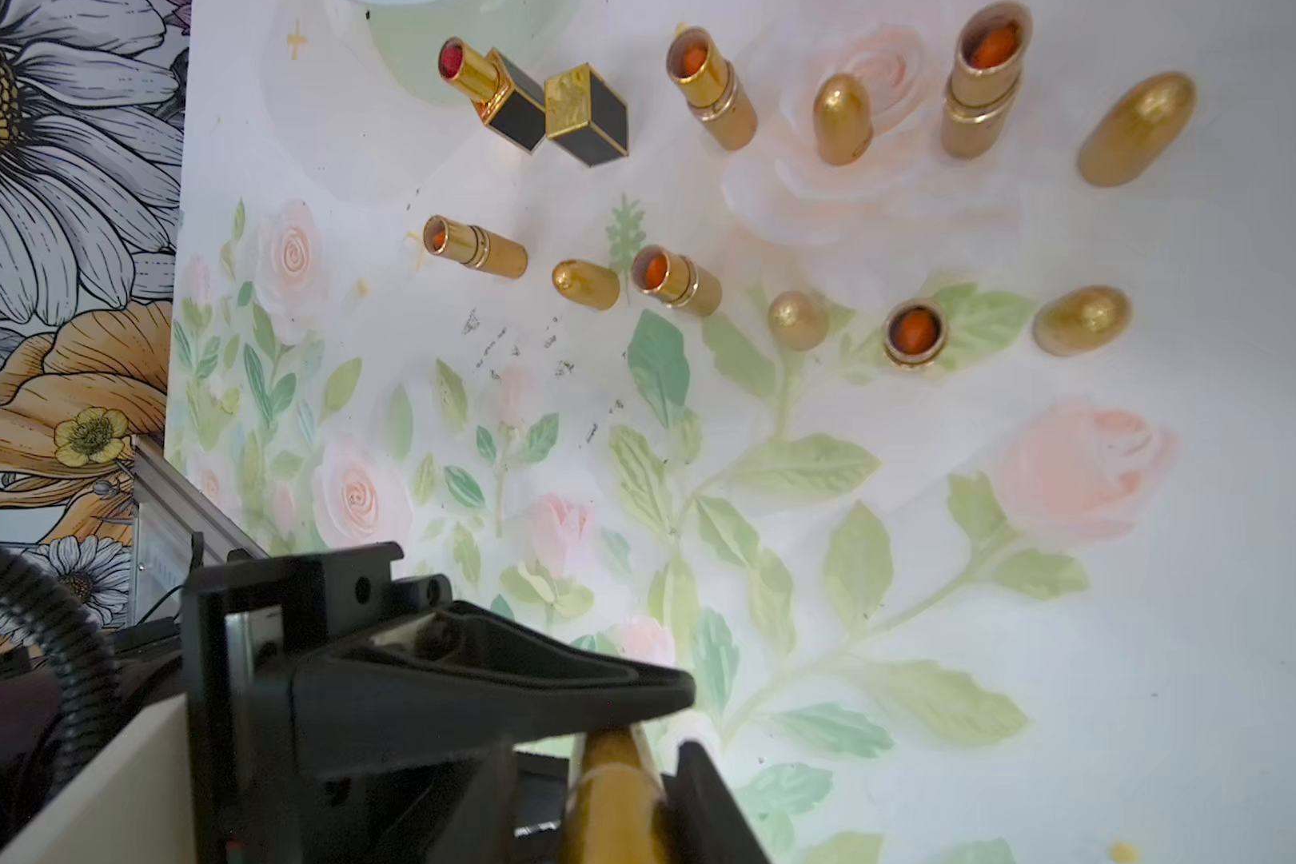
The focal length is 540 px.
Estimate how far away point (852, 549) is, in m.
0.227
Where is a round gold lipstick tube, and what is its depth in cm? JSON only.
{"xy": [690, 288], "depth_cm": 21.4}
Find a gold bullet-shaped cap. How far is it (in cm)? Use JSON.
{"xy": [1143, 125], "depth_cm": 14.9}
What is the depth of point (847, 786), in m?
0.238
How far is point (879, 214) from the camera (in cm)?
21.1
